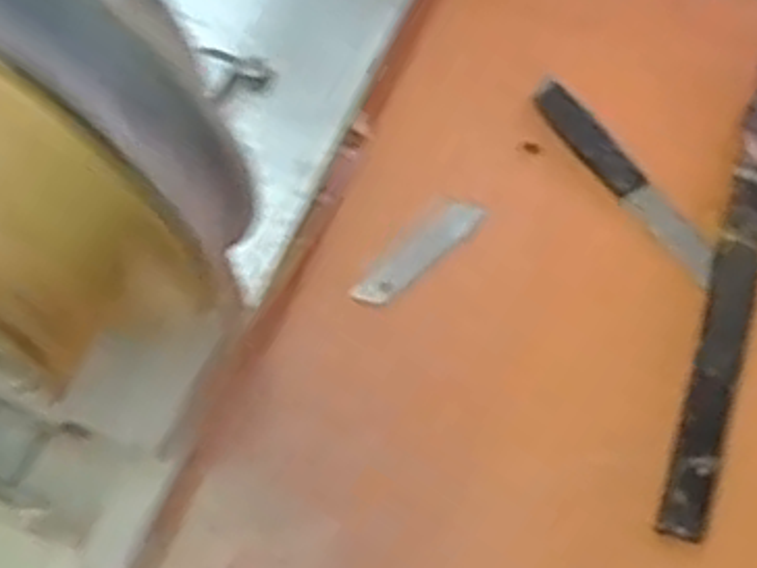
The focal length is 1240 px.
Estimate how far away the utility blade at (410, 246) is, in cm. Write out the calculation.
Endpoints: (358, 302), (473, 204)
Real size ≈ 4.0 cm
Size in the image = sqrt((473 - 358)^2 + (302 - 204)^2) = 151 px
Depth = focal length * real size / size in the image = 1240 * 4.0 / 151 = 32.8 cm
